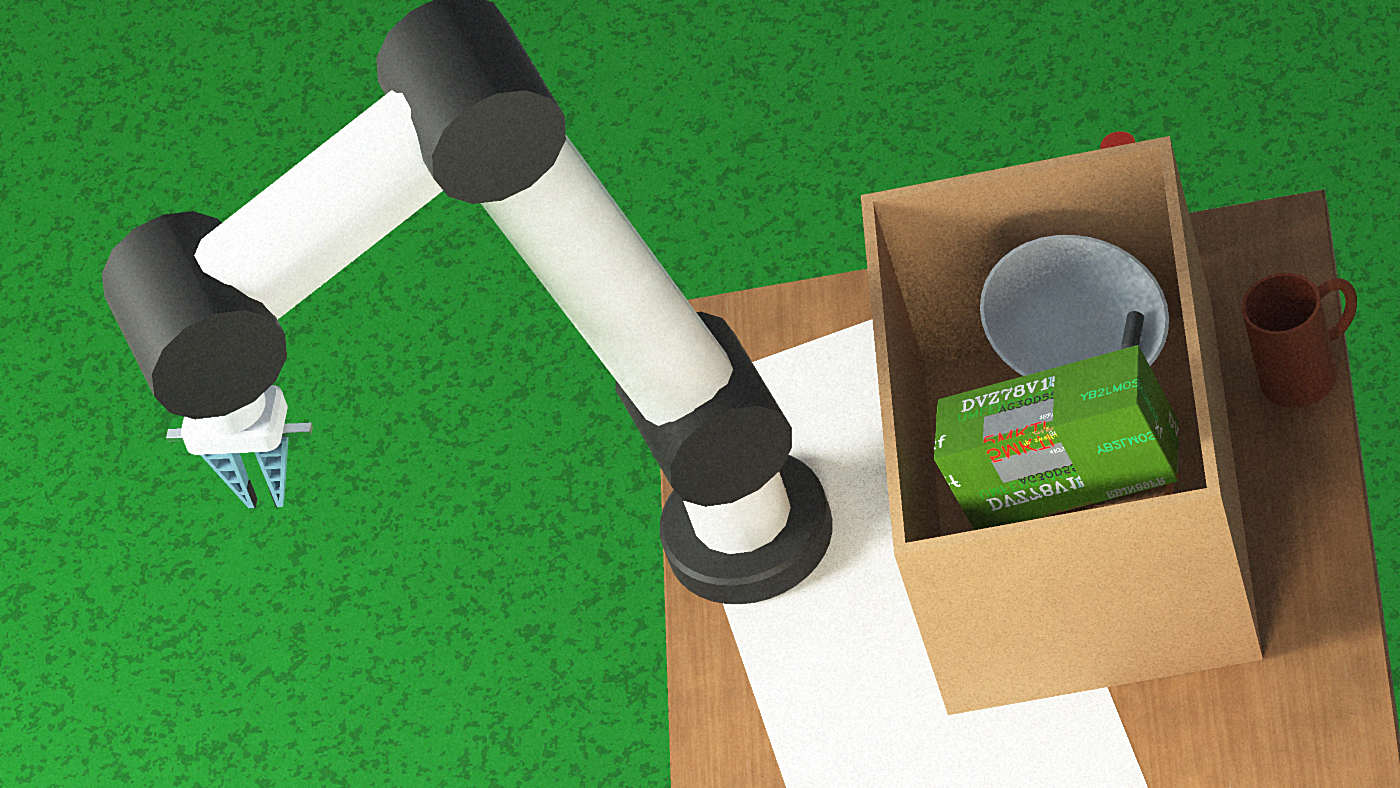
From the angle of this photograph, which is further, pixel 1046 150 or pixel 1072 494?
pixel 1046 150

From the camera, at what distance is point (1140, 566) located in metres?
4.393

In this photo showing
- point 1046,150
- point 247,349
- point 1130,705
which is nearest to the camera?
point 247,349

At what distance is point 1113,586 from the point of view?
14.472 ft

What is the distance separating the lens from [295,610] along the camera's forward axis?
19.652ft

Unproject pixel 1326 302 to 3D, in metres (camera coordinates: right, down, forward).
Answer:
(0.531, -0.078, 4.712)

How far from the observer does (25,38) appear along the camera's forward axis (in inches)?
261.32

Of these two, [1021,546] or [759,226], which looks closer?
[1021,546]

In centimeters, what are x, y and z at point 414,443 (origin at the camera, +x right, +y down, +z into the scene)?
(-31.3, 5.4, 609.9)

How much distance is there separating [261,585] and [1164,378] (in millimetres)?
1600

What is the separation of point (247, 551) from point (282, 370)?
25.2cm

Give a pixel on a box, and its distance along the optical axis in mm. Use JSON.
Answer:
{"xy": [1057, 439], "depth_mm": 4361}

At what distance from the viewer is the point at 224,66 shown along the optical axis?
653.1cm

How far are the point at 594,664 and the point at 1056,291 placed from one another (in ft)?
4.526

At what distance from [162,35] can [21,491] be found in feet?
2.221

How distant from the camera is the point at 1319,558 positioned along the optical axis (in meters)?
4.546

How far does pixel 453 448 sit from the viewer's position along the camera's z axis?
19.954ft

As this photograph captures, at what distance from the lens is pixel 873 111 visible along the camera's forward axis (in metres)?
6.251
